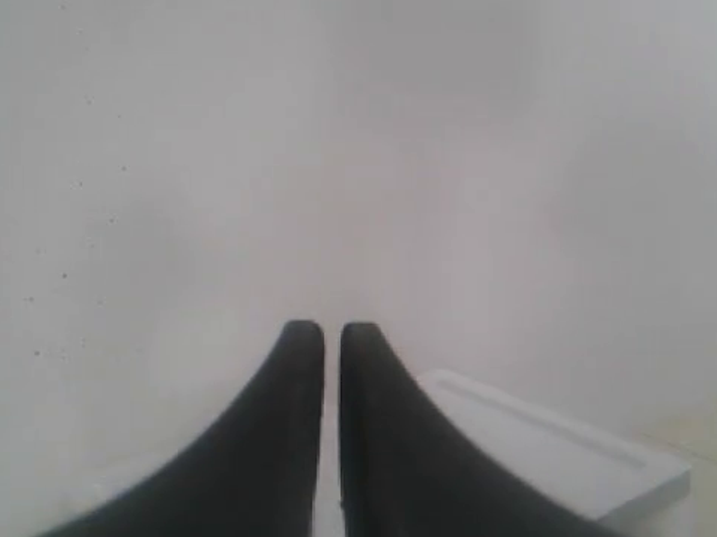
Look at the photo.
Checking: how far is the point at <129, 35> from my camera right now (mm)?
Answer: 598mm
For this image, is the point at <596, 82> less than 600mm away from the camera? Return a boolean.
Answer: false
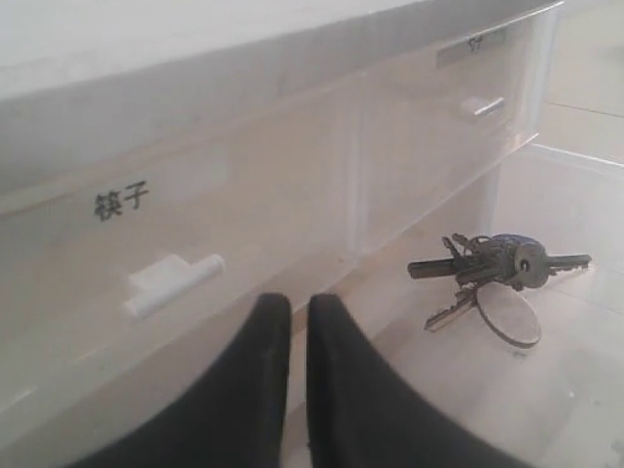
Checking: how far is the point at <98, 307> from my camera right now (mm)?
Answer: 133mm
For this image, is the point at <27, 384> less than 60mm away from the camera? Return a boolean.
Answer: false
